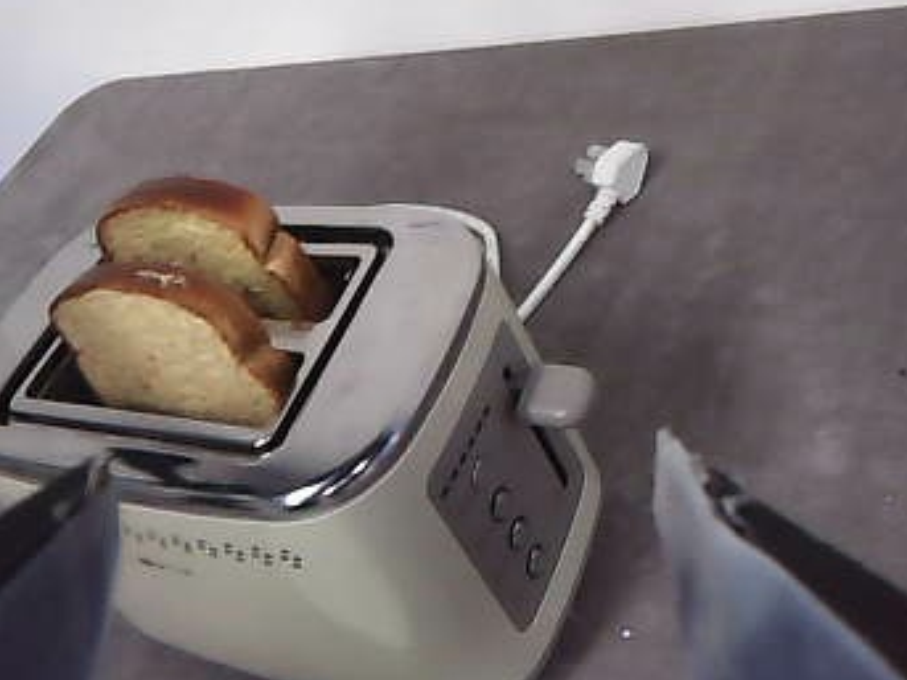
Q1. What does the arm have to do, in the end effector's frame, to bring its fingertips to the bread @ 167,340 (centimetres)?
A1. 8.9 to the left, 12.7 down and 31.0 forward

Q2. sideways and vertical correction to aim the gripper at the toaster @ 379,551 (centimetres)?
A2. 0.6 to the left and 18.4 down

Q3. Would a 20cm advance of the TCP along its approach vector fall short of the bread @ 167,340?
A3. Yes.

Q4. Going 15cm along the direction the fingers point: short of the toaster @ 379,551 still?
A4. Yes.

